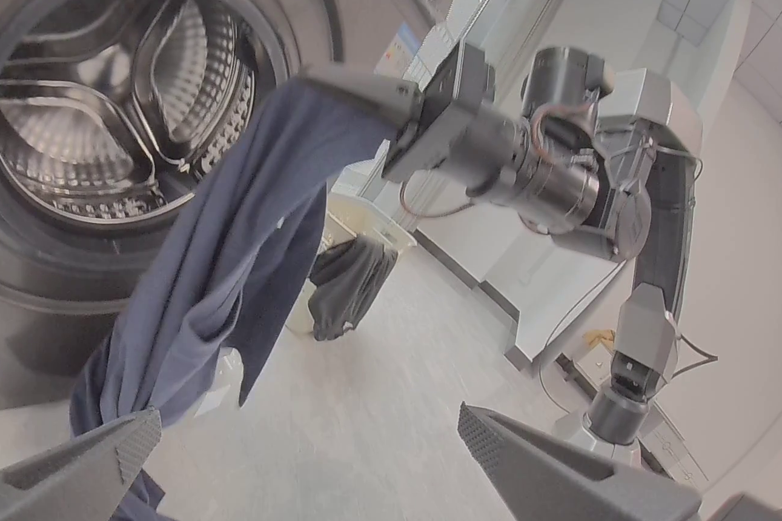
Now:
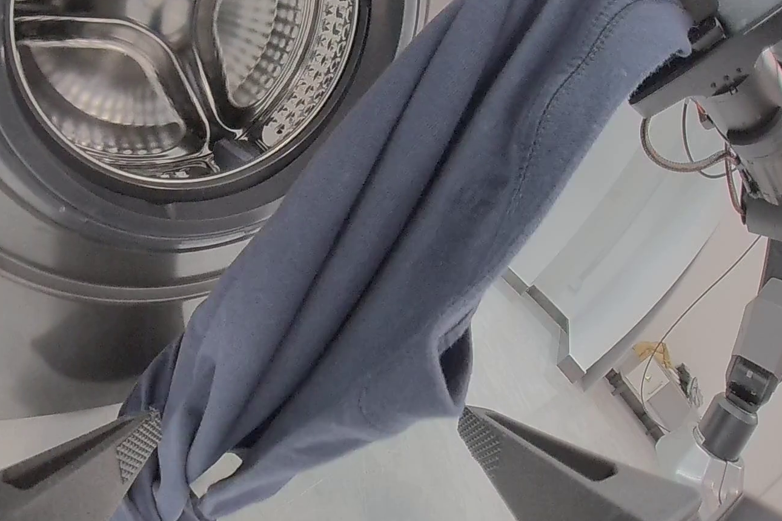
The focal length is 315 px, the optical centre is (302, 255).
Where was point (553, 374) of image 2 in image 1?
[501, 363]
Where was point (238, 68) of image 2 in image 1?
[175, 113]
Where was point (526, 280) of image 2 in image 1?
[476, 275]
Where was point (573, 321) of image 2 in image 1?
[523, 312]
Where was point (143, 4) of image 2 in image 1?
[93, 62]
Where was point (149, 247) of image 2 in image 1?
[100, 274]
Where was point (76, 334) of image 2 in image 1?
[50, 338]
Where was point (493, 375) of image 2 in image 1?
[433, 367]
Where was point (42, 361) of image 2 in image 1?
[19, 363]
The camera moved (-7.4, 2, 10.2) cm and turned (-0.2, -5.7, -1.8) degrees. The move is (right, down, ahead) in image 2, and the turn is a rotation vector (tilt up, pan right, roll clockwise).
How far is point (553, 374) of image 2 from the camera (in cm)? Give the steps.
Same point in image 1: (501, 363)
Lens distortion: too large to triangulate
Estimated depth ≈ 127.7 cm
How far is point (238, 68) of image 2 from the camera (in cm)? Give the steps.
Same point in image 1: (175, 113)
Lens distortion: too large to triangulate
Estimated depth ≈ 46.4 cm
